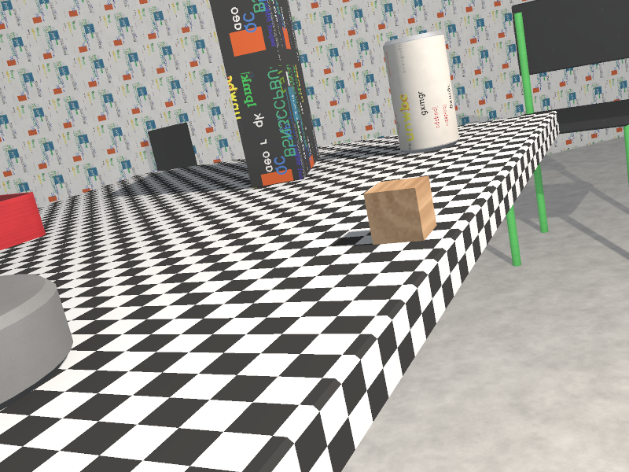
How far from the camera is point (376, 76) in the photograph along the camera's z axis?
3.717m

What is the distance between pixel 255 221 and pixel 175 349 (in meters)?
0.248

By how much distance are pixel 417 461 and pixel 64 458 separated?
3.748ft

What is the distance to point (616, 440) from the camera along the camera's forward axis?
3.923 feet

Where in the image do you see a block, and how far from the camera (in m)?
[400,210], 0.370 m

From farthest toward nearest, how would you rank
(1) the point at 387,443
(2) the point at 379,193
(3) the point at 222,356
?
(1) the point at 387,443 > (2) the point at 379,193 > (3) the point at 222,356

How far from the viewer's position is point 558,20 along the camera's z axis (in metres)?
2.265

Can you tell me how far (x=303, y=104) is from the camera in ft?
2.550

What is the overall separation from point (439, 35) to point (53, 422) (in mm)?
571

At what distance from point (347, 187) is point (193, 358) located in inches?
13.49

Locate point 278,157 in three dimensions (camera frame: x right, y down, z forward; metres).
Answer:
(-0.038, -0.083, 0.689)

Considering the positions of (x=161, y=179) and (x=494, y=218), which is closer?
(x=494, y=218)

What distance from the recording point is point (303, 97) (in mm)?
787

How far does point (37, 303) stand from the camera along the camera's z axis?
10.93 inches

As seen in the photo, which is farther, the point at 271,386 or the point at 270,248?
the point at 270,248

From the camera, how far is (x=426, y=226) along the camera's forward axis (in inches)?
14.83

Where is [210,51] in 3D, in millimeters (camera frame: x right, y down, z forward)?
(-561, -992, 3500)

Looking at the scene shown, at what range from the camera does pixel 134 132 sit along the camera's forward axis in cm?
349.5
